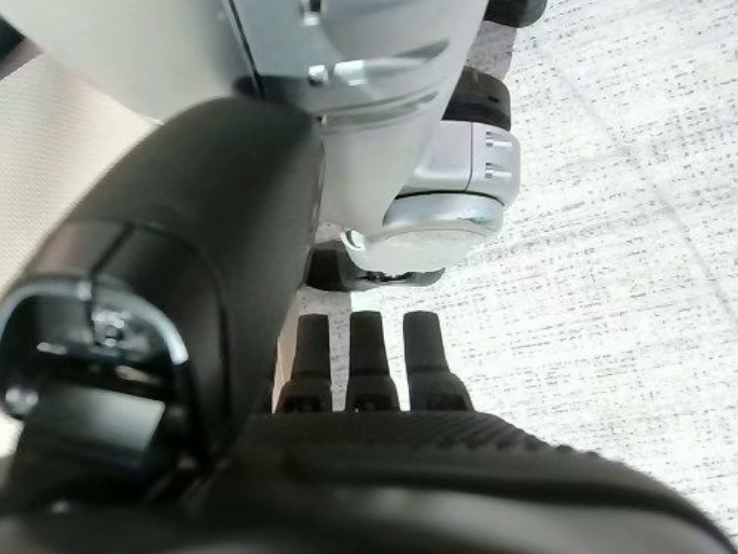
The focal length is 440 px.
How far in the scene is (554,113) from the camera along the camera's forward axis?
0.607 metres

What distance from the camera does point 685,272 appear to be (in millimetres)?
581

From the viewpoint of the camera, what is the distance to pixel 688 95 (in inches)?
23.20

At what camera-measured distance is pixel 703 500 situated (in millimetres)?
565

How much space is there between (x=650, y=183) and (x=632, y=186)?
18 mm

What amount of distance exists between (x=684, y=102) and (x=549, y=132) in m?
0.143

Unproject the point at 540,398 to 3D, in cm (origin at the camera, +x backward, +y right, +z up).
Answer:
(-58.9, 21.0, -15.2)

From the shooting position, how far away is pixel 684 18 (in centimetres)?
59.3

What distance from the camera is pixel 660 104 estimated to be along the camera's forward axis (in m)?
0.592

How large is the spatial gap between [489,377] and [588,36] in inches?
17.03

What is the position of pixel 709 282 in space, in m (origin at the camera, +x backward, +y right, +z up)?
(-0.578, 0.384, -0.009)

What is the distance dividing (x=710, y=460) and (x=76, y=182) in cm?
73.5

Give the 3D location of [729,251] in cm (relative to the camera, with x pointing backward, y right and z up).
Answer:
(-57.7, 40.4, 2.6)

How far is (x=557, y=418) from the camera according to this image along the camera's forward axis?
1.921 feet

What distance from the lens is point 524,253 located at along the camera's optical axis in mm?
601

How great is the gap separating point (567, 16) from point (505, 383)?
457 mm

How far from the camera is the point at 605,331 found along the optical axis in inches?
23.08

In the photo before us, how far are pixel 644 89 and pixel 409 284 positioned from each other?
35.1 centimetres
